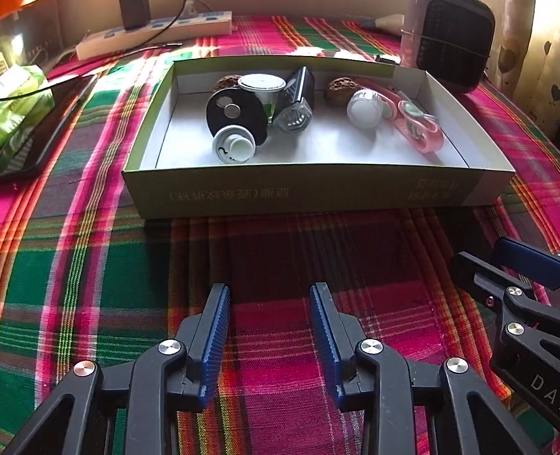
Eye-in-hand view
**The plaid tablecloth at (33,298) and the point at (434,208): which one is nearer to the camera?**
the plaid tablecloth at (33,298)

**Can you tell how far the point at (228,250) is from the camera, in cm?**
14.4 centimetres

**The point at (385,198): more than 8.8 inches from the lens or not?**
nope

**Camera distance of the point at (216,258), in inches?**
5.6 inches

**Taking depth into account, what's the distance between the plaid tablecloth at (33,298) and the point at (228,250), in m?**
0.118 metres

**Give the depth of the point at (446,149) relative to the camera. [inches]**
8.2 inches

